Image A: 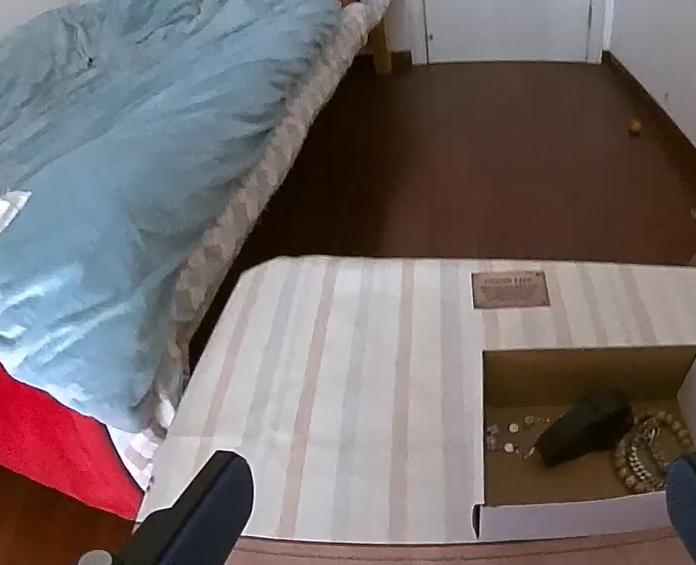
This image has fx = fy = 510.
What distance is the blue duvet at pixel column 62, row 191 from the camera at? ~484 millimeters.
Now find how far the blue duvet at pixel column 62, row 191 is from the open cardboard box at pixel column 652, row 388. ~598 millimeters.
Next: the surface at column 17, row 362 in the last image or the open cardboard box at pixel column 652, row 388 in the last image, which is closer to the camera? The open cardboard box at pixel column 652, row 388 in the last image.
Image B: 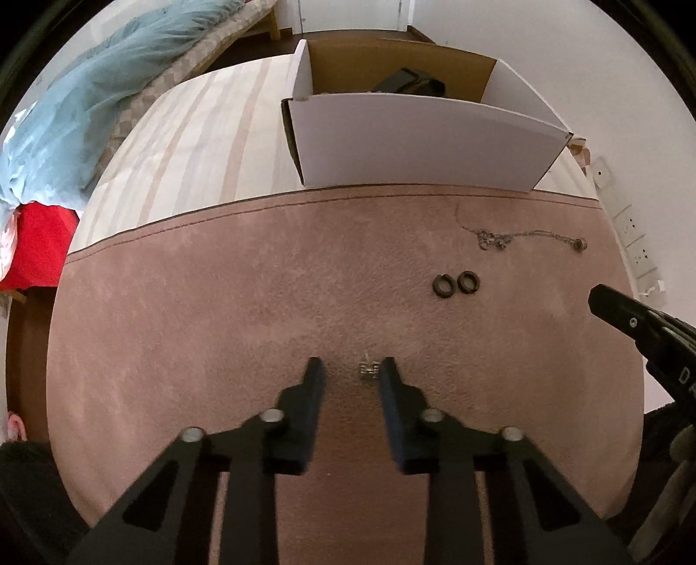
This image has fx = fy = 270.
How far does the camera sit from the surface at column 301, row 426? ~75 millimeters.
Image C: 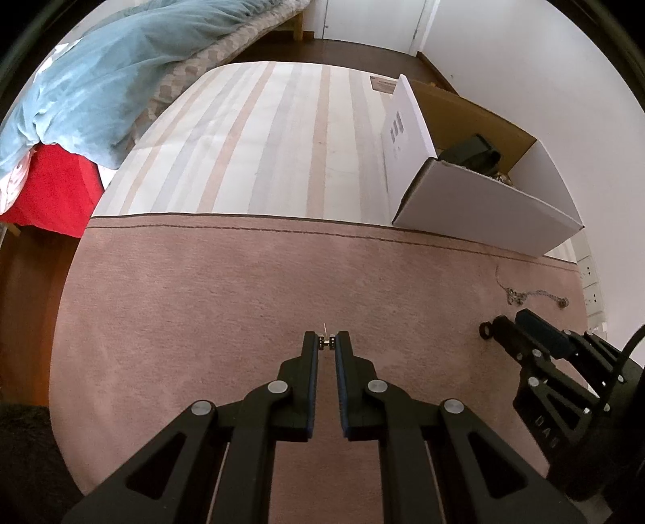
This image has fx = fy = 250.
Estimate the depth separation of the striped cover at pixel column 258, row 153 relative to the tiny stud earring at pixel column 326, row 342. ~60 millimeters.
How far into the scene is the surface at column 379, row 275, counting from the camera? ~160 millimeters.
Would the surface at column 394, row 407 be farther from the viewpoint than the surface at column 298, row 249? No.
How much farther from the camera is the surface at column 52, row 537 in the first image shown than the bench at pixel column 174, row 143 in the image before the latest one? 636 millimeters.
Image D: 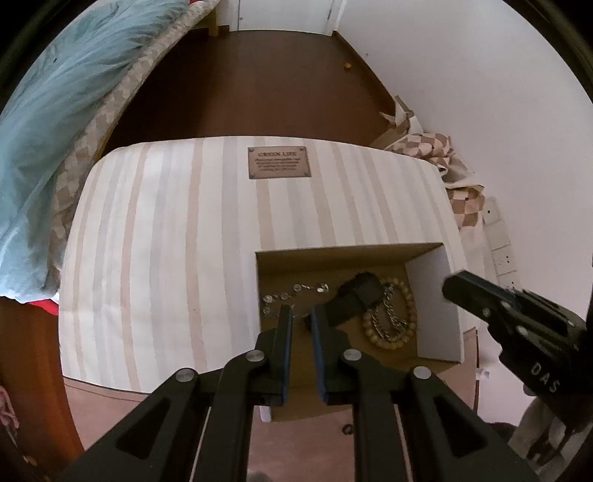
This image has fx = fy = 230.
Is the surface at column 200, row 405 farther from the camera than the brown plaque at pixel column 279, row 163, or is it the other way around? The brown plaque at pixel column 279, row 163.
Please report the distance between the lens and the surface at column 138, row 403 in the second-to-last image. ~109 millimeters.
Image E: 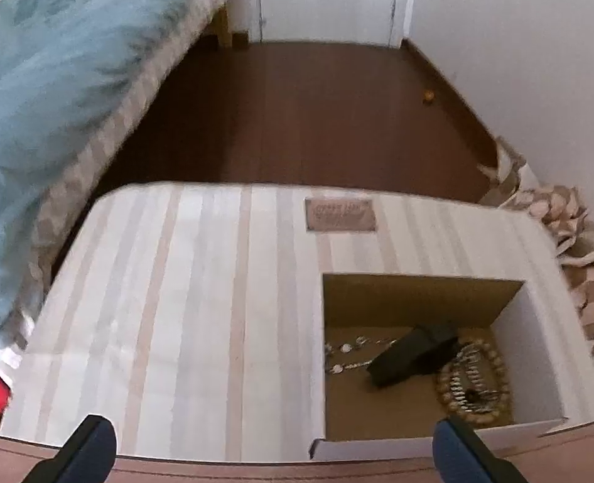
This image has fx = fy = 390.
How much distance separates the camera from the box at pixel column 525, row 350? ~263 millimeters.
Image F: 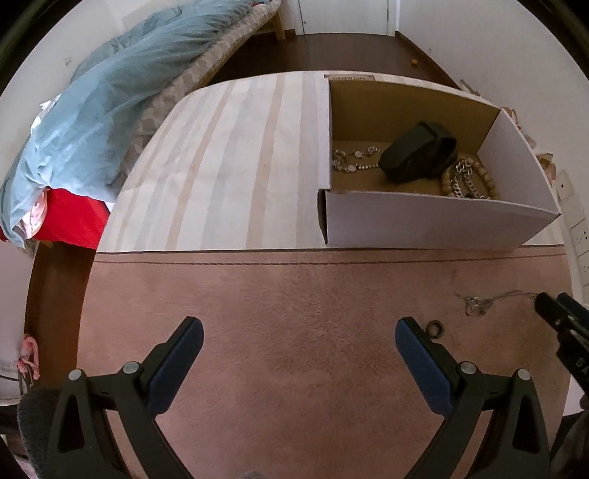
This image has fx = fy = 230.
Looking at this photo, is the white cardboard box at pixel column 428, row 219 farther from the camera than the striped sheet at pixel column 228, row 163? No.
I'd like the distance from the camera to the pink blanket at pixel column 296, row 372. ~137 millimeters.
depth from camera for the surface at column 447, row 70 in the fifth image ~1660 millimeters.
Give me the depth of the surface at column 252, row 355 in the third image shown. ~133 millimeters.
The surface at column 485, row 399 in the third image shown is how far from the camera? ~134 millimeters.
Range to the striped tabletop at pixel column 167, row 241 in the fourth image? ~212 millimeters.
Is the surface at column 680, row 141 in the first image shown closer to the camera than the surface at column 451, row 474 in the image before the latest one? No.
